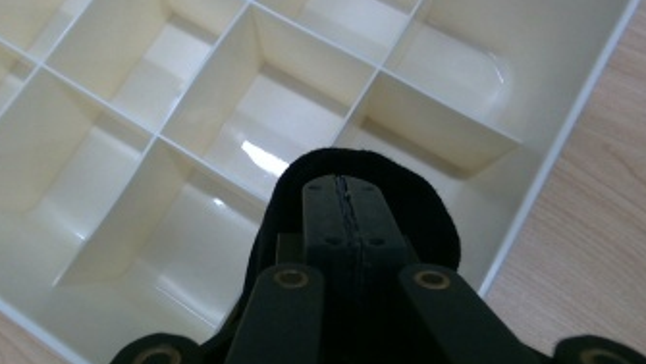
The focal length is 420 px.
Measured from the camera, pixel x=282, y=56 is 19 cm away.
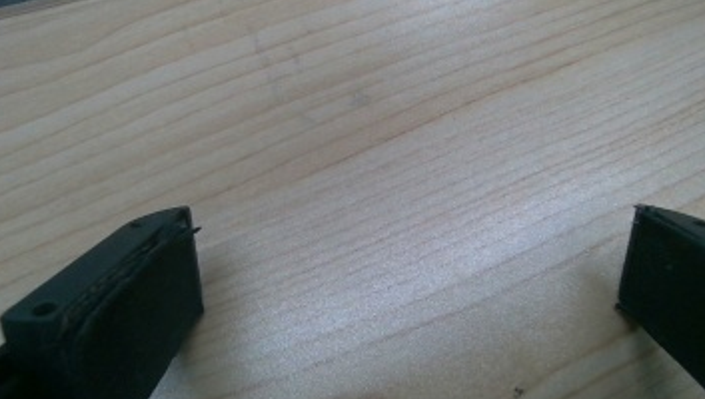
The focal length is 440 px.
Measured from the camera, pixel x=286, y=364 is 9 cm away.
